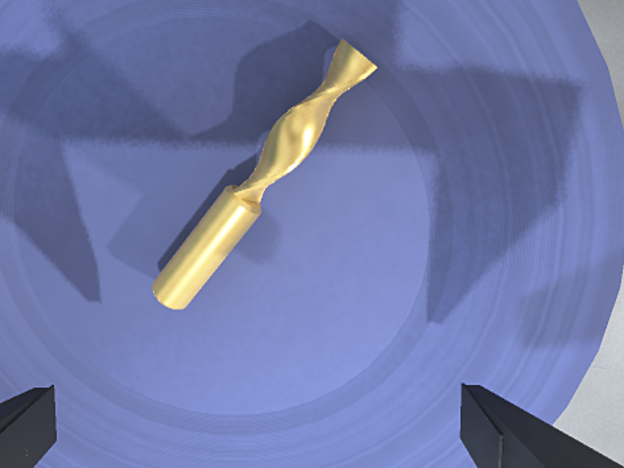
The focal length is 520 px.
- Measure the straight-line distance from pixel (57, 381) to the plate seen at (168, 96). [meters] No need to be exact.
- 0.10m
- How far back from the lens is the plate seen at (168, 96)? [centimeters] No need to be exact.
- 15cm
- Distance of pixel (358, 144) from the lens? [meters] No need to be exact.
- 0.15m
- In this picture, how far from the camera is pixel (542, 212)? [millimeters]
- 143mm
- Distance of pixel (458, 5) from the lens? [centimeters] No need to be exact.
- 13cm
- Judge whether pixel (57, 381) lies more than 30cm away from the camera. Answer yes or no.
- no
